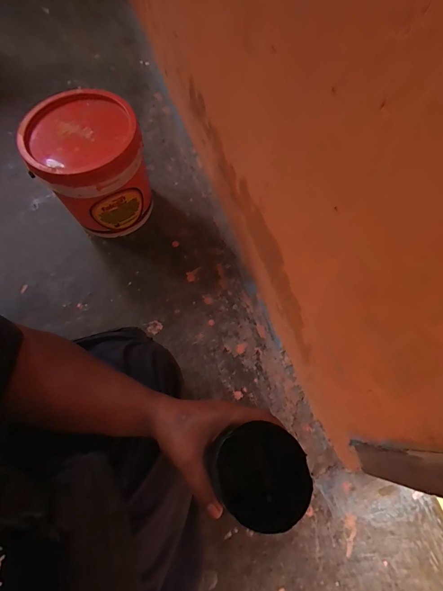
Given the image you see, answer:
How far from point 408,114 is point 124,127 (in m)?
0.466

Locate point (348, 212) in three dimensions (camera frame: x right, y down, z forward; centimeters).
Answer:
(10.8, -7.0, 27.5)

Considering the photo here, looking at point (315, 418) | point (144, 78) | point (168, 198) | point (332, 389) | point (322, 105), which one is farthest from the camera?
point (144, 78)

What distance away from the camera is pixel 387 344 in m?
0.278

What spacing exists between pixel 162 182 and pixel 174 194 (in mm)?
47

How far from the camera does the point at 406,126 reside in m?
0.185

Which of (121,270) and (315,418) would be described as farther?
(121,270)

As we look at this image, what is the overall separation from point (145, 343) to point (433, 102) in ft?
1.311

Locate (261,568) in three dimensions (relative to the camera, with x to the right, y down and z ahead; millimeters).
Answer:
(58, 396, 470)

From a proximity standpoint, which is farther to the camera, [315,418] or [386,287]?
[315,418]

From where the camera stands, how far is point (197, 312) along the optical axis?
617 millimetres

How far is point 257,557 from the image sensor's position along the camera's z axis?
1.561 ft

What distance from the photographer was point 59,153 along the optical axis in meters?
0.559

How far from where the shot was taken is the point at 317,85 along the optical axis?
10.10 inches

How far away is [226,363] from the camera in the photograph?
0.584 m

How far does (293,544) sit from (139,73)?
1.053m

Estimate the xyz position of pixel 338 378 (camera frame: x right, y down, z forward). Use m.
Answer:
(0.150, 0.107, 0.415)

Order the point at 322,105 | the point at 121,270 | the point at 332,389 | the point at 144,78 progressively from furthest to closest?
1. the point at 144,78
2. the point at 121,270
3. the point at 332,389
4. the point at 322,105

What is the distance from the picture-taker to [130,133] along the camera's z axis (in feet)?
1.644

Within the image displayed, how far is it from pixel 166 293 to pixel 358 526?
491 millimetres

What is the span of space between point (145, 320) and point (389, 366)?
43.7cm

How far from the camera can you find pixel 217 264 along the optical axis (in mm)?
654
